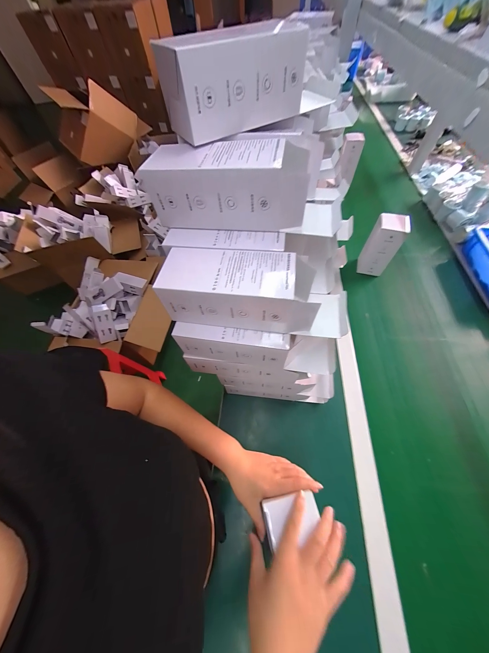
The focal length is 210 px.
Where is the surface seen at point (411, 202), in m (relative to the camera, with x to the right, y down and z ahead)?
(0.729, -0.538, 0.917)

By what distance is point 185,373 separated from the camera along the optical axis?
129.0cm

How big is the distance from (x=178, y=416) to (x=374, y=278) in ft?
2.345

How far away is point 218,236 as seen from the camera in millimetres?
280

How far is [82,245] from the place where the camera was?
1.240 metres

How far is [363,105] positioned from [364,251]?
1975 mm

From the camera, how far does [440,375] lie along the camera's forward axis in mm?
485

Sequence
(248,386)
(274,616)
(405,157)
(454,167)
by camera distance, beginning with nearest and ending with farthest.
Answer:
(274,616) < (248,386) < (454,167) < (405,157)

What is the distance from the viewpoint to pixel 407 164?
1.091m

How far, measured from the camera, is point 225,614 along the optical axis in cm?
37.2

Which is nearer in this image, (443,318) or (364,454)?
(364,454)

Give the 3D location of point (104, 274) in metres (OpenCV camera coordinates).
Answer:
(-0.864, -0.321, 1.302)

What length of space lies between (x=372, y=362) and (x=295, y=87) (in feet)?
1.864

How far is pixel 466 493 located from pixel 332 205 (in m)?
0.588

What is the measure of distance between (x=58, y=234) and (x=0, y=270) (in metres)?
0.592

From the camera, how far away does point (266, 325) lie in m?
0.275

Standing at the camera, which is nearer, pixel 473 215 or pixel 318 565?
pixel 318 565

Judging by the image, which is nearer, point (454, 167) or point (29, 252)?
point (454, 167)

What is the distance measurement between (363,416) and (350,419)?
0.027 meters

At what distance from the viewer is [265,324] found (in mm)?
273

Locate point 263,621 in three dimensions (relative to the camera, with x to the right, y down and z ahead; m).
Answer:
(0.019, 0.300, 0.214)

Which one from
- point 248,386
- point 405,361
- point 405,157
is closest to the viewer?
point 248,386

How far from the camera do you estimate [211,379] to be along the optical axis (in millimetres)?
1295
